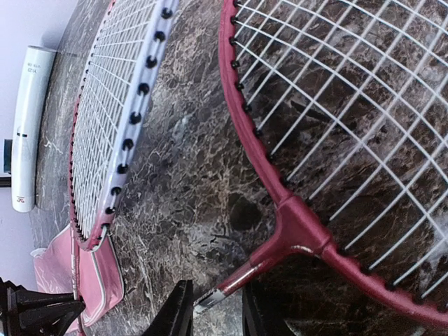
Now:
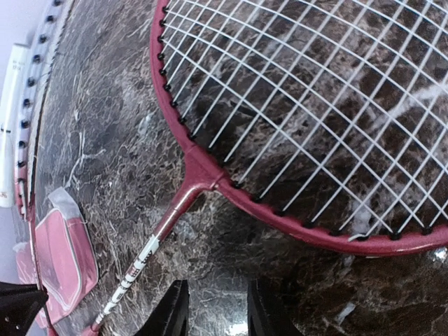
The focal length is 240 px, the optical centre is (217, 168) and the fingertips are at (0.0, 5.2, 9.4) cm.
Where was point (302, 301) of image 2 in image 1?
[369, 327]
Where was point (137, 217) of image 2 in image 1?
[172, 233]
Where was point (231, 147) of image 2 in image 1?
[296, 157]
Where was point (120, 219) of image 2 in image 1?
[151, 234]
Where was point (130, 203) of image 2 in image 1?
[164, 217]
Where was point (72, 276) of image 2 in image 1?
[95, 291]
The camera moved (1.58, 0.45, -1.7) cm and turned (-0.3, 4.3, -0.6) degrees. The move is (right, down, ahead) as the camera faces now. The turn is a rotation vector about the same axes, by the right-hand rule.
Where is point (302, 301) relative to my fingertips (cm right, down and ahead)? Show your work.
Same point in image 1: (369, 327)
Lens distortion: too large to triangulate
Estimated depth ≈ 8.4 cm
Right of the camera ≈ 3.4 cm
Down from the camera ≈ 5.4 cm
From the fingertips = (right, down, depth) − fingertips = (3.4, 5.4, 8.4) − (0.0, 5.2, 9.4) = (3.4, 0.2, -1.0) cm
Between the fingers? maybe
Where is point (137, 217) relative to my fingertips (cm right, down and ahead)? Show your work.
Same point in image 1: (172, 233)
Lens distortion: too large to triangulate
Estimated depth ≈ 14.3 cm
Right of the camera ≈ -5.0 cm
Down from the camera ≈ 3.1 cm
From the fingertips = (right, down, depth) − fingertips = (-5.0, 3.1, 14.3) − (0.0, 5.2, 9.4) = (-5.0, -2.1, 4.9) cm
Between the fingers? no
